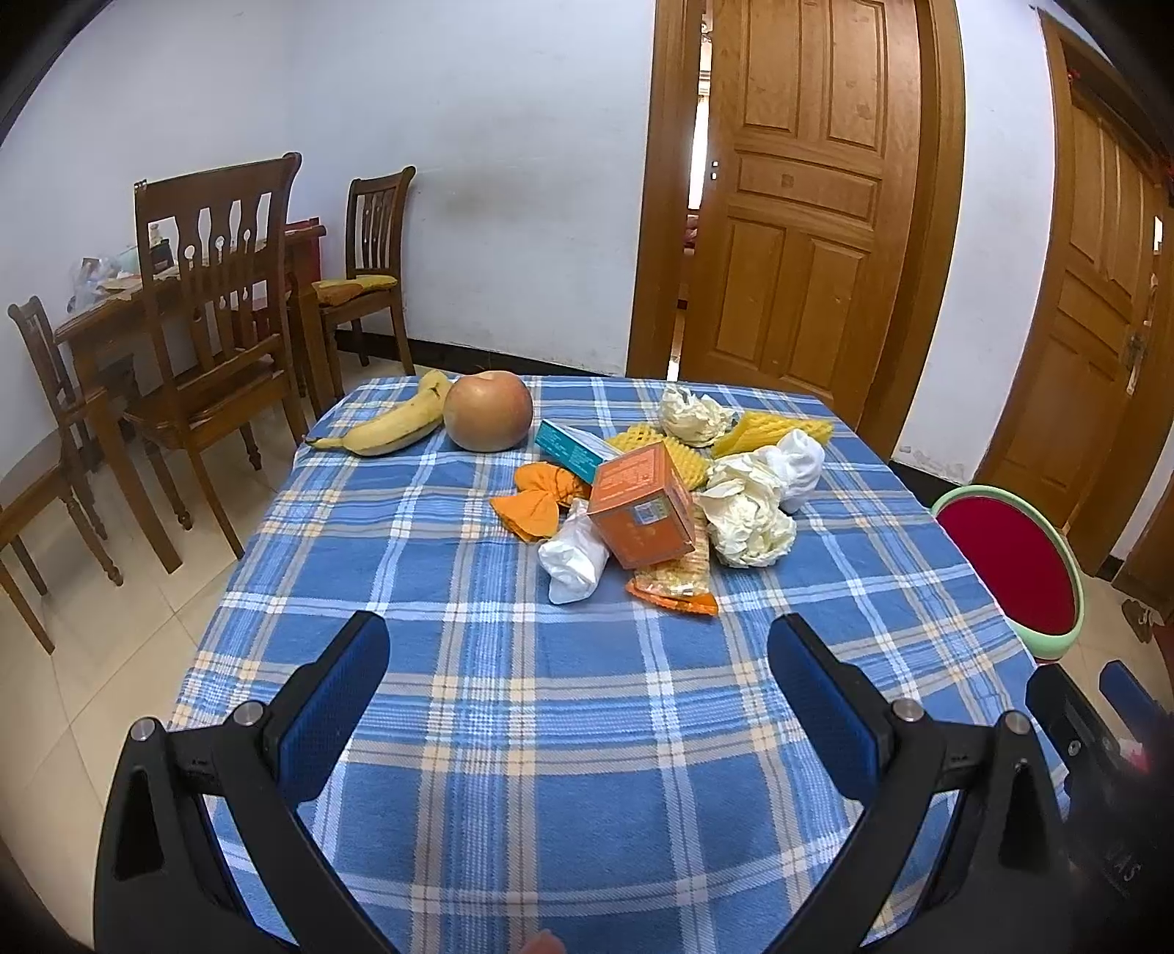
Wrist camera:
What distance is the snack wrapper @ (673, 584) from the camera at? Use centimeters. 24.3 cm
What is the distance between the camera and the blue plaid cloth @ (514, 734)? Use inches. 7.1 in
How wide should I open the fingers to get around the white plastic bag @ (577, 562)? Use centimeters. 3.7 cm
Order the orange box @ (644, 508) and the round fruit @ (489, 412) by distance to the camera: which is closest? the orange box
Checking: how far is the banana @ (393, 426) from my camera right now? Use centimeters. 34.5 cm
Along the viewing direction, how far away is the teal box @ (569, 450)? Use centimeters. 31.2 cm
